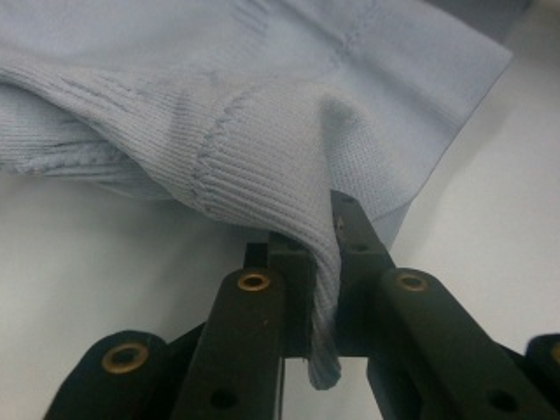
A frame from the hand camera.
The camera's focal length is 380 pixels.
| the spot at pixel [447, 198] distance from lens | 16.7 cm |
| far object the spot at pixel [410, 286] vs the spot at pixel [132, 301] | the spot at pixel [132, 301] |
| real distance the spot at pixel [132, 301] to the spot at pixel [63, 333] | 2.6 cm |
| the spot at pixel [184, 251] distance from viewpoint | 15.3 cm |
